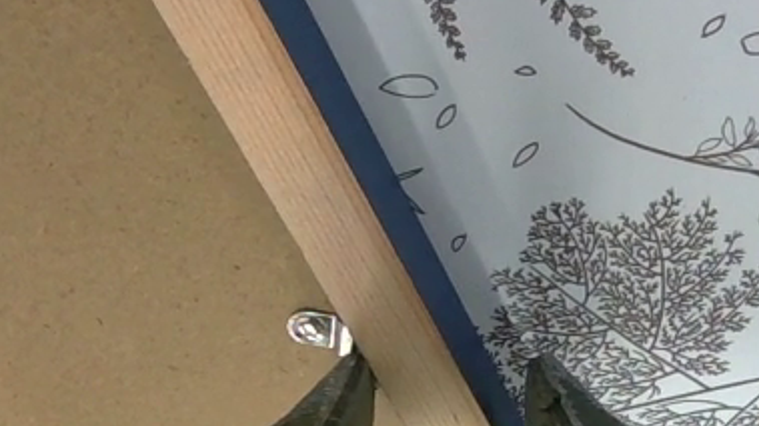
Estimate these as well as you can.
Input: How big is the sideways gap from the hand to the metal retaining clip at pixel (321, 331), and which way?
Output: 2.5 cm to the left to line up with the metal retaining clip at pixel (321, 331).
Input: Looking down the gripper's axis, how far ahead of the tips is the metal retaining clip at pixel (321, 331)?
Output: I'd say 1.0 cm.
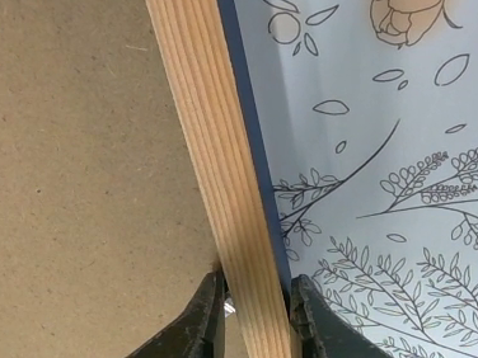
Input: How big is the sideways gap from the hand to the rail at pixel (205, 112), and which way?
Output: 1.3 cm to the left to line up with the rail at pixel (205, 112).
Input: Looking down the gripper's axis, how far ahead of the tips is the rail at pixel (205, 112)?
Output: I'd say 2.1 cm.
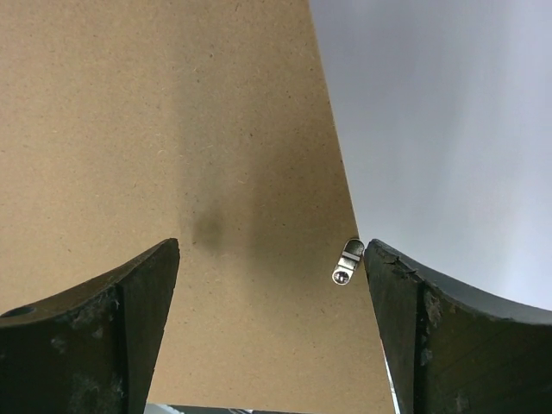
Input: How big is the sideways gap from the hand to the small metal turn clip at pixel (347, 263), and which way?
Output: 3.2 cm to the right to line up with the small metal turn clip at pixel (347, 263).
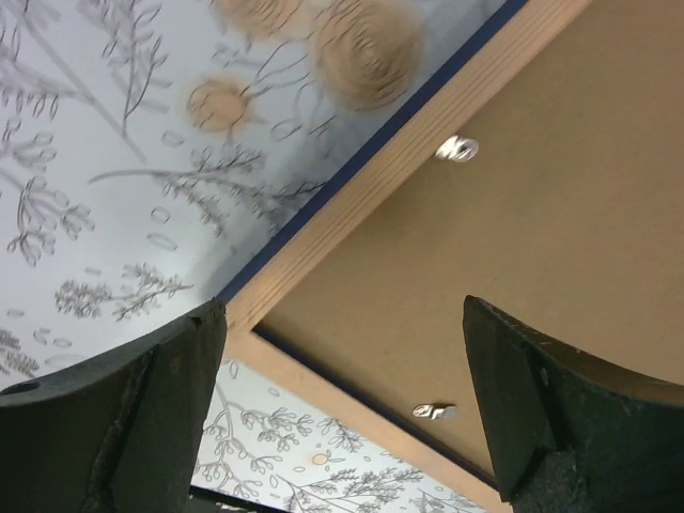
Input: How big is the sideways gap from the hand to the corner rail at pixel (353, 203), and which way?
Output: 0.4 cm to the right to line up with the corner rail at pixel (353, 203).
